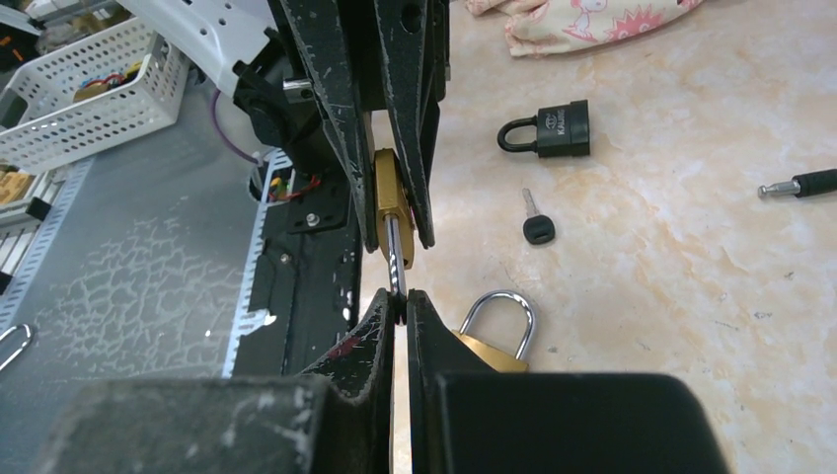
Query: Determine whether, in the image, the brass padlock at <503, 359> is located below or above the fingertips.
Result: Below
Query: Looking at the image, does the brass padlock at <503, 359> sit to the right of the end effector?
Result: Yes
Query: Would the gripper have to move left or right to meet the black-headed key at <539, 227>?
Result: right
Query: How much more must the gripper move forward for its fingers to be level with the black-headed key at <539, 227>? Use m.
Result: 0.170
